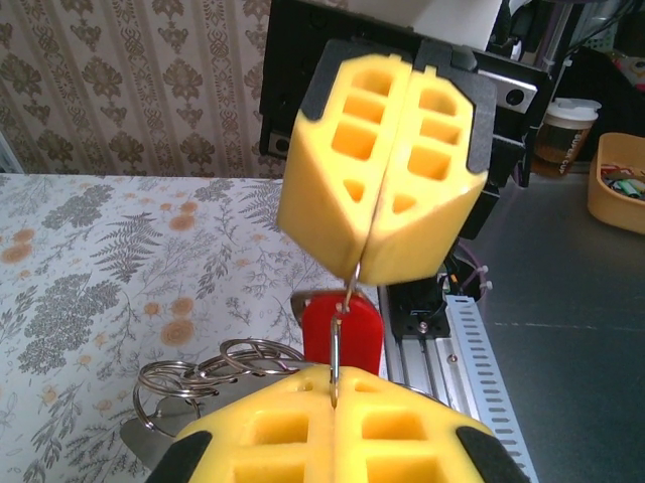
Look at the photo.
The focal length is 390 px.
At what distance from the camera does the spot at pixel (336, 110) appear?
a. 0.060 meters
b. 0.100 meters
b
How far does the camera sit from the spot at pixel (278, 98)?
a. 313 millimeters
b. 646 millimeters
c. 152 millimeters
c
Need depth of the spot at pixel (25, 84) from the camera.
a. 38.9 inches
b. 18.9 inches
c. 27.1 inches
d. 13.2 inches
c
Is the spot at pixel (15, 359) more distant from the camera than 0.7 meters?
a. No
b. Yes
a
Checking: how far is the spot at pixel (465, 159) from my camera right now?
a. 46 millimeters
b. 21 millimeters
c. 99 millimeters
c
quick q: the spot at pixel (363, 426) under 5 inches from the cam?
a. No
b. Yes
b
